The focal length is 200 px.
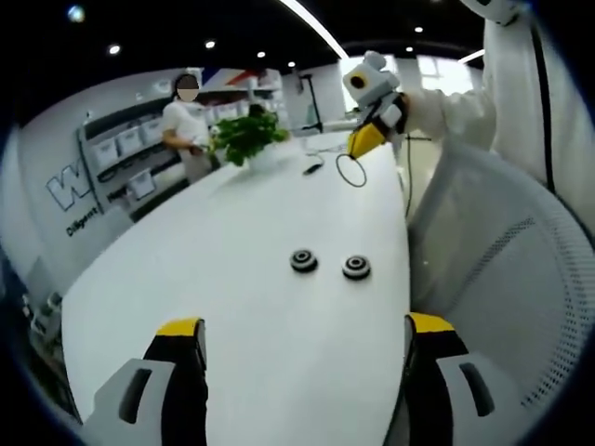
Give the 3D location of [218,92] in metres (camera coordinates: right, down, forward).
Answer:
(-1.258, -2.051, 2.285)

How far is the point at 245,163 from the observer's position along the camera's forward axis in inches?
47.12

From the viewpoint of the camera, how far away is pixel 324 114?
4.489 meters

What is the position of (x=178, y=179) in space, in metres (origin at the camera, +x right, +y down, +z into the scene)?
(-1.584, -0.613, 2.117)

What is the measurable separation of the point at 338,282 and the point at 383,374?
150mm

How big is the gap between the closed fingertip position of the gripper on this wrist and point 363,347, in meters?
0.125

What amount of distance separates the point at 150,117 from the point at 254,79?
199.1 centimetres

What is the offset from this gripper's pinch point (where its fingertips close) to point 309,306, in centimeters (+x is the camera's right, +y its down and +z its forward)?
(0.6, 4.9, 13.9)

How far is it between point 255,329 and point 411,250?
31.4 cm

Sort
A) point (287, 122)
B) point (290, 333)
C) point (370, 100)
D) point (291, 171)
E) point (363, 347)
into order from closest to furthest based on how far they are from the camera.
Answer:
point (363, 347)
point (290, 333)
point (370, 100)
point (291, 171)
point (287, 122)

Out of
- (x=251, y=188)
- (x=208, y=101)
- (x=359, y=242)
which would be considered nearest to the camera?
(x=359, y=242)

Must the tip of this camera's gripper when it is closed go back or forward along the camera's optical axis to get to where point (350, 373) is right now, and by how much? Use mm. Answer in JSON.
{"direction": "forward", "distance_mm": 49}

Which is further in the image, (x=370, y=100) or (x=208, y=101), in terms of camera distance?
(x=208, y=101)

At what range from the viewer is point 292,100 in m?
4.421

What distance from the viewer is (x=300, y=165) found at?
871 millimetres

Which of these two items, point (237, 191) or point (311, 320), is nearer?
point (311, 320)

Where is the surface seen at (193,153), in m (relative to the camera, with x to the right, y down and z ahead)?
(-0.748, -0.512, 1.152)

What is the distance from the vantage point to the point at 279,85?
145.31 inches

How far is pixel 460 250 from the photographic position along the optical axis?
0.194m

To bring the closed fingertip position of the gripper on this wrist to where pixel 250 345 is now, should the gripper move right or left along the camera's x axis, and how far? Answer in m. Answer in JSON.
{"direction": "left", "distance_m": 0.069}

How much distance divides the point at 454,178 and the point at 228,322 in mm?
410

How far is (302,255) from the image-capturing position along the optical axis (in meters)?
0.321

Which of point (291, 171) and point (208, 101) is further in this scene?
point (208, 101)

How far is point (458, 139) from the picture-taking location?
8.45 inches

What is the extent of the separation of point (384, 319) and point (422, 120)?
1.027 feet

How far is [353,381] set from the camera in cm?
15.5

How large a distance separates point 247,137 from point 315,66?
4.953 meters
